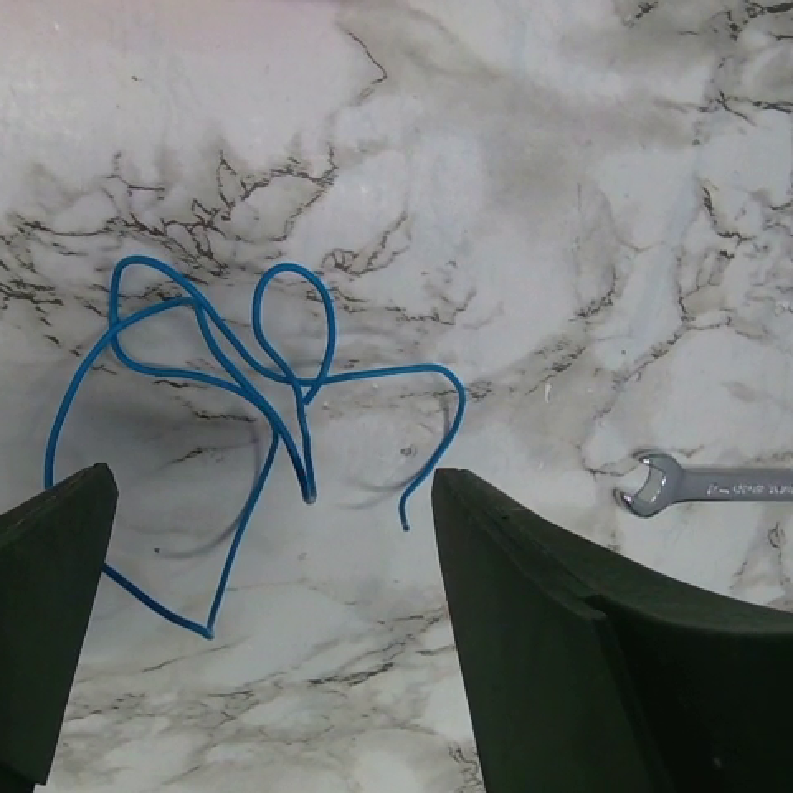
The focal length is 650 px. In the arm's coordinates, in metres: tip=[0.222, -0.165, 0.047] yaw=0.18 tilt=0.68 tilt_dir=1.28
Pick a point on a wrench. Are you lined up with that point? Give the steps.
Wrench: pixel (669, 486)
Where the gripper would land if lowered straight down: (240, 440)
Error right in the image ≈ 0.159 m
Error up in the image ≈ -0.036 m
Image right, in the arm's axes = (cos(yaw), sin(yaw)) = (cos(0.18), sin(0.18)) = (0.984, 0.179)
Image up, in the arm's axes = (-sin(yaw), cos(yaw)) = (-0.179, 0.984)
Move = error right × image right + error up × image up = 0.159 × (0.984, 0.179) + (-0.036) × (-0.179, 0.984) = (0.163, -0.007) m
New position = tip + move = (0.222, -0.165) + (0.163, -0.007) = (0.385, -0.172) m
Length of the move = √(0.163² + (-0.007)²) = 0.163 m
Lined up (within 0.02 m)? 0.163 ≥ 0.02, so no
